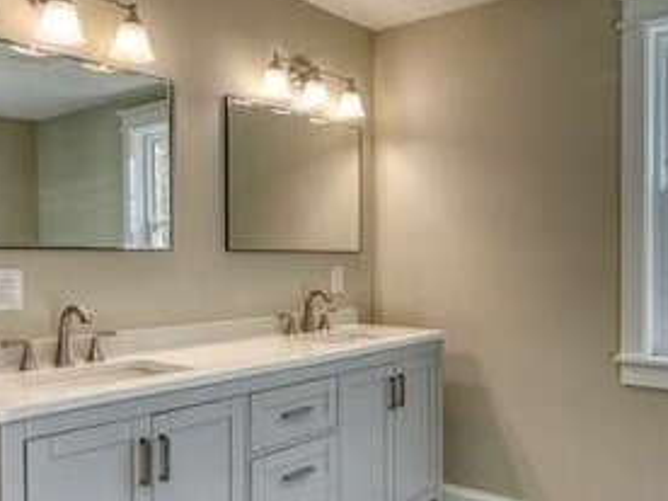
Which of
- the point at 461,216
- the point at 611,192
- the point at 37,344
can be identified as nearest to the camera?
the point at 37,344

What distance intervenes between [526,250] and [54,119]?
6.15ft

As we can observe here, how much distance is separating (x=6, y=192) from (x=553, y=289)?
6.72ft

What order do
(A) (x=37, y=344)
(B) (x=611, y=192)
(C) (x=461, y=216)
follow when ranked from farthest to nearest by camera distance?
(C) (x=461, y=216) → (B) (x=611, y=192) → (A) (x=37, y=344)

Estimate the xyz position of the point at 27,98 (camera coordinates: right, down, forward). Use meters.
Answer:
(-0.93, -0.47, 2.30)

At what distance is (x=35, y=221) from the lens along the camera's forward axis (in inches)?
89.8

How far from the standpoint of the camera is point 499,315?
3066 mm

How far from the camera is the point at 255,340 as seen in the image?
284cm

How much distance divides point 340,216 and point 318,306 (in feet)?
1.48

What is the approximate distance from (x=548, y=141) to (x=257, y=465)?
5.76 feet

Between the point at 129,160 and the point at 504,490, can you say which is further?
the point at 504,490

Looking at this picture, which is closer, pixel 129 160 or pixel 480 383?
pixel 129 160

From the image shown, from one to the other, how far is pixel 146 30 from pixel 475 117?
143 centimetres

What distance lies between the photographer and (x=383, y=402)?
8.92 feet

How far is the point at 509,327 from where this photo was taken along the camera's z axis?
9.96 feet

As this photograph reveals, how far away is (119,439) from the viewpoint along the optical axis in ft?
6.16

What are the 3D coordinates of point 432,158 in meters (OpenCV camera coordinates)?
(0.48, -0.43, 3.31)

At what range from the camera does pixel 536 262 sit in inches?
116

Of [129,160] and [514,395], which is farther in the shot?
[514,395]

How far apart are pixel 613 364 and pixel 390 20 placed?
1903 mm

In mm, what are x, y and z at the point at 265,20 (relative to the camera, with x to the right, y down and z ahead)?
(-271, -954, 2985)

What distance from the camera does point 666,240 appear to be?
8.59 feet

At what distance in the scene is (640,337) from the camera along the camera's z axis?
8.62 feet
